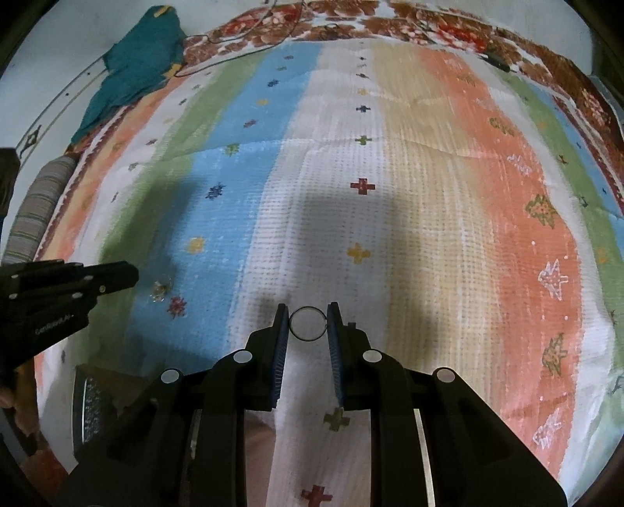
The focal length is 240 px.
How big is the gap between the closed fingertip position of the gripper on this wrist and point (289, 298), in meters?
0.038

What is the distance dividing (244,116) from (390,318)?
0.295 metres

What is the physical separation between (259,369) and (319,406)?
8.0cm

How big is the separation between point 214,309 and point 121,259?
145mm

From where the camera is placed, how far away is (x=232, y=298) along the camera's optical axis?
0.171 metres

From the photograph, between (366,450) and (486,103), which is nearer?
(366,450)

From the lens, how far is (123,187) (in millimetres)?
259

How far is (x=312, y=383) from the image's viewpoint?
0.447 feet

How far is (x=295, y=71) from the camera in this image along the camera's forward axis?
0.316 meters

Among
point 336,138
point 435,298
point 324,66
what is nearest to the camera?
point 435,298

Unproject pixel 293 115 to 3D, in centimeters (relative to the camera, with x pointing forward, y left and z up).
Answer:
(25.2, 2.1, 16.6)

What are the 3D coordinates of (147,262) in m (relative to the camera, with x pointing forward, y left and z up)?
(0.198, 0.163, -0.007)

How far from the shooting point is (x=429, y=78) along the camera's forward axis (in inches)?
10.53

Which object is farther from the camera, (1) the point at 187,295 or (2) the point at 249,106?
(2) the point at 249,106

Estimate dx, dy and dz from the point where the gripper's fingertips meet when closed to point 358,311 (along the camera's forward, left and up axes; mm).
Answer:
(22, -29, 0)

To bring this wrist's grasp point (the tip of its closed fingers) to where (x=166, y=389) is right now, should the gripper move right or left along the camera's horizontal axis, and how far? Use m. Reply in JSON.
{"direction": "left", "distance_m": 0.047}

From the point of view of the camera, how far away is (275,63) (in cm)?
34.9

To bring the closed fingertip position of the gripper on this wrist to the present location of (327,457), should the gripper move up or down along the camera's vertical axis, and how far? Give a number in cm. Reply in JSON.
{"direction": "down", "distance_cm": 8.9}

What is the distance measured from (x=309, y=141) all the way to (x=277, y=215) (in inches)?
3.65

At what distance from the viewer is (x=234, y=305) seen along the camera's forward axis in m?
0.168

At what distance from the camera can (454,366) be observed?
0.125 metres

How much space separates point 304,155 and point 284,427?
0.226 m

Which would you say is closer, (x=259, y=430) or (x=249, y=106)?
(x=259, y=430)

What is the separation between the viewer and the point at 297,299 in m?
0.161

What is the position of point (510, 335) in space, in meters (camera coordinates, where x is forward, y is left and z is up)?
(0.123, -0.147, -0.059)

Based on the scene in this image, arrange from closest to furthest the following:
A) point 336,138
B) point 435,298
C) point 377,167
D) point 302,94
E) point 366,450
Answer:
point 366,450 → point 435,298 → point 377,167 → point 336,138 → point 302,94

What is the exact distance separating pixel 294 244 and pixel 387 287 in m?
0.074
